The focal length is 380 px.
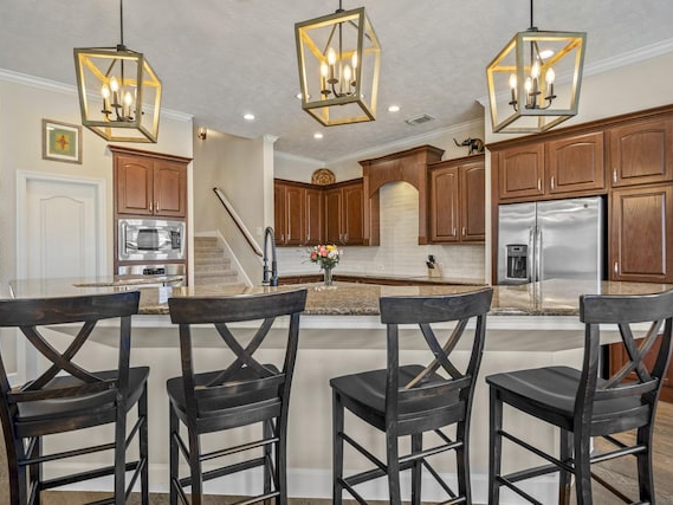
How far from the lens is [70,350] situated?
118 centimetres

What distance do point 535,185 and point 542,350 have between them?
2.42 metres

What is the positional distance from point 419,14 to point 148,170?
3142 millimetres

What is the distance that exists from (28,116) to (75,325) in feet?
9.96

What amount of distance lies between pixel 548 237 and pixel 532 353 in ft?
6.94

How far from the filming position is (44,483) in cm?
137

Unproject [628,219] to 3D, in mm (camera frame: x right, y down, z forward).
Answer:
(2428, -275, 3181)

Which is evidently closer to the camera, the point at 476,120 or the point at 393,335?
the point at 393,335

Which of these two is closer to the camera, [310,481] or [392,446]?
[392,446]

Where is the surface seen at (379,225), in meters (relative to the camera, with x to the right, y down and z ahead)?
(0.67, -0.43, 5.98)

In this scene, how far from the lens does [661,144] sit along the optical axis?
3036 mm

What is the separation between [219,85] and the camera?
374cm

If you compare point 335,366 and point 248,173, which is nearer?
point 335,366

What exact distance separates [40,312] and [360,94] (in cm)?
140

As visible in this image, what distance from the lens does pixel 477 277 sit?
16.2ft

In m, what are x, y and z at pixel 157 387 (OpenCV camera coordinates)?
(-0.89, 0.67, 1.86)

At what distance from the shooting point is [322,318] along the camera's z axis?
154 cm

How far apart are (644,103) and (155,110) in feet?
12.4

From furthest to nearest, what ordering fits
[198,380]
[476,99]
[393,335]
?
[476,99], [198,380], [393,335]

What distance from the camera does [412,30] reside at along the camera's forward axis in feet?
9.28

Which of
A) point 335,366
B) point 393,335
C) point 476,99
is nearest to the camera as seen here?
point 393,335

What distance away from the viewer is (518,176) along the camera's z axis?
3.83 metres

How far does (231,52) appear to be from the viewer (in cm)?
312
